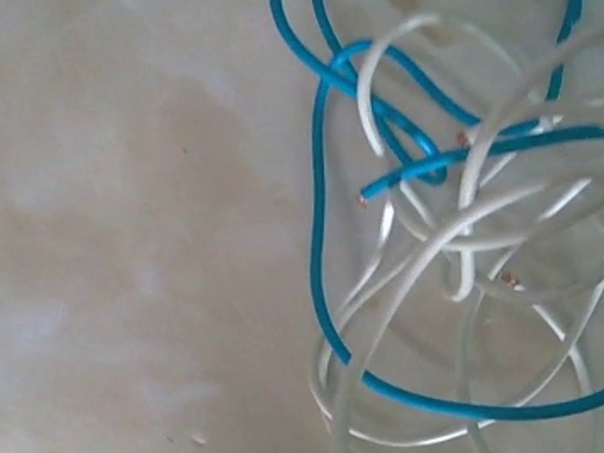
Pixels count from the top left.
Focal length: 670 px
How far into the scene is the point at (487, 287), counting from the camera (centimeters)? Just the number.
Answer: 11.1
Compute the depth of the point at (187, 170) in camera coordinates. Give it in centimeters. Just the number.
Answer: 12.3
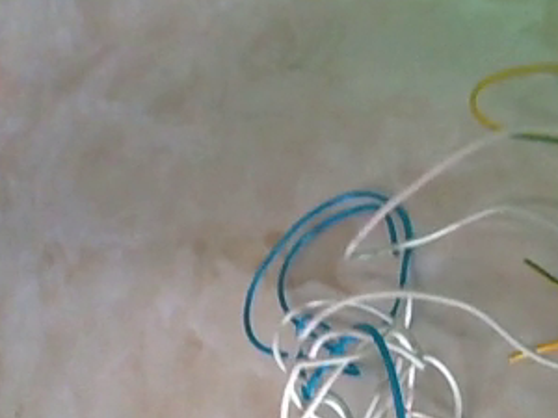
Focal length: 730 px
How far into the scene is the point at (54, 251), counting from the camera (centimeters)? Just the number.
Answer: 34.0
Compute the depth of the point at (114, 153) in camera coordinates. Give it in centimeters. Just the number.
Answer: 33.7
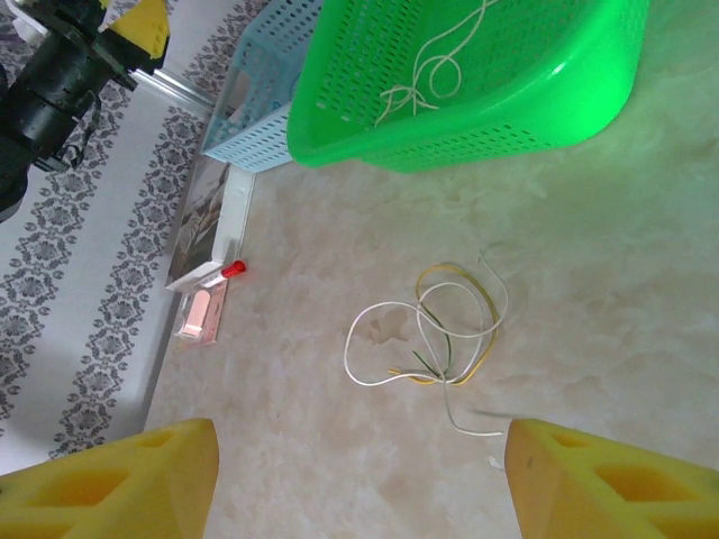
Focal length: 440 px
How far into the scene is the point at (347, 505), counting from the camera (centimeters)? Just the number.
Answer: 31.6
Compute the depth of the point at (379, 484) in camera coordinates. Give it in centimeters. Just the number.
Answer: 30.1
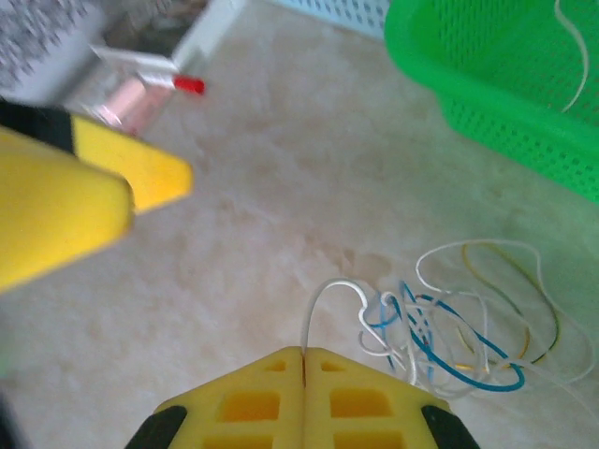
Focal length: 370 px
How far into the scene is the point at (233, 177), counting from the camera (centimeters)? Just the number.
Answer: 35.9
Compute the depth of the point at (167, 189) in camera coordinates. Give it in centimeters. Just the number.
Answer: 18.8
